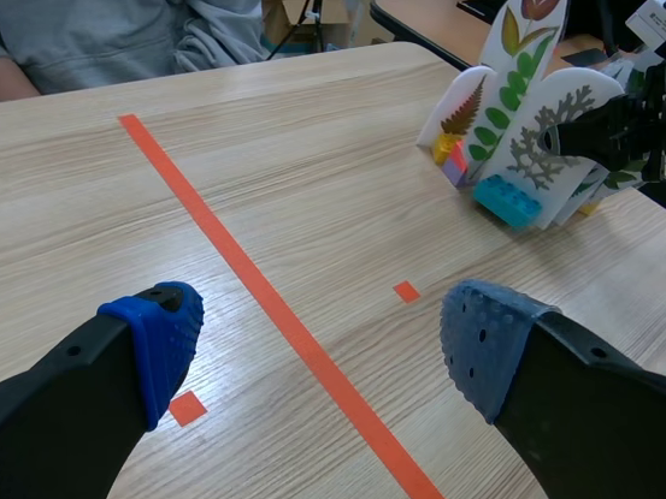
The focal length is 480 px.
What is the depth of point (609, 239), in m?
0.536
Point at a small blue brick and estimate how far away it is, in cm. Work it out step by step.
Pixel: (495, 195)
Edge pixels: (481, 181), (533, 220)
Size in pixels = sqrt((533 - 481)^2 + (220 - 181)^2) = 65 px
Actual size ≈ 6.7 cm
Distance = focal length * actual size / size in pixels = 480 * 6.7 / 65 = 49.5 cm
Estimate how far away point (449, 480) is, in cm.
32.1
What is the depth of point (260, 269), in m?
0.408
